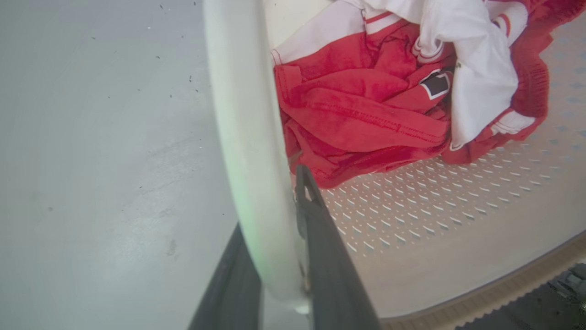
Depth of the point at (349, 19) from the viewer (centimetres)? 20.5 cm
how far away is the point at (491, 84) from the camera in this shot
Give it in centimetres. 18.3 cm
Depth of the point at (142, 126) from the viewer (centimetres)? 21.7 cm
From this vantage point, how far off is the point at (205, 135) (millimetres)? 229 mm
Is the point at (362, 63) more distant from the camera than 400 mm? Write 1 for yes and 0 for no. 0
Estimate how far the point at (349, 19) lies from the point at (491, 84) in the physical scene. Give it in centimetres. 13.5 cm
